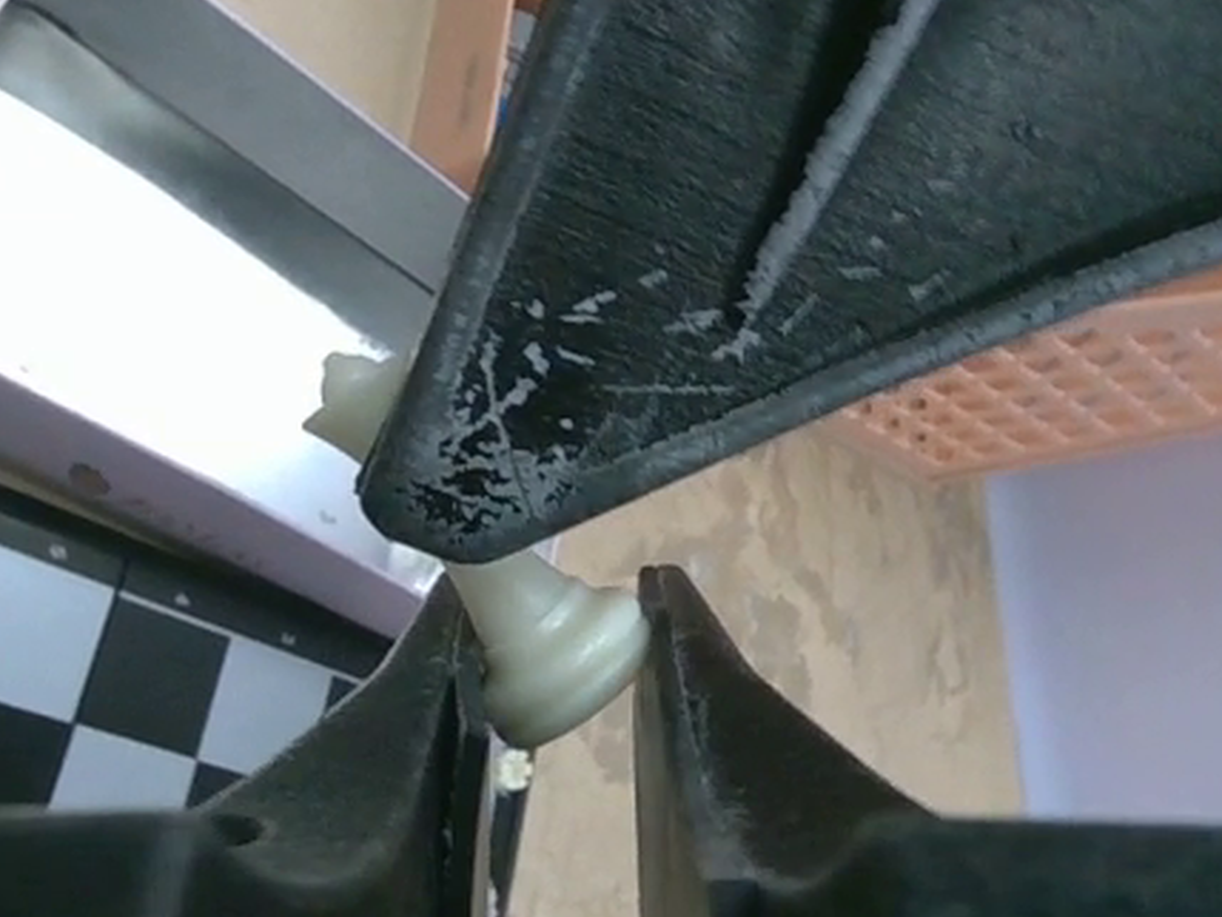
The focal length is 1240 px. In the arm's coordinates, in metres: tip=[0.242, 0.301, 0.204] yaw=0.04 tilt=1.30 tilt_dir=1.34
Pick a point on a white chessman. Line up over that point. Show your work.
White chessman: at (565, 633)
Spot straight below the gripper: (7, 702)
Offset right in the image ≈ -0.021 m (as if seen from straight overhead; perspective puts the point's pixel right of the landing spot)
Offset up in the image ≈ -0.011 m (as if seen from straight overhead; perspective puts the point's pixel above the landing spot)
Image right, in the arm's axes = (cos(yaw), sin(yaw)) = (cos(0.04), sin(0.04)) = (0.999, 0.040)
Image up, in the arm's axes = (-sin(yaw), cos(yaw)) = (-0.040, 0.999)
Move = offset right × image right + offset up × image up = -0.021 × (0.999, 0.040) + (-0.011) × (-0.040, 0.999) = (-0.021, -0.012) m
Goal = tip + move = (0.242, 0.301) + (-0.021, -0.012) = (0.221, 0.289) m
Length of the move = √((-0.021)² + (-0.012)²) = 0.024 m
Lined up to begin with (within 0.02 m)? 0.024 ≥ 0.02, so no
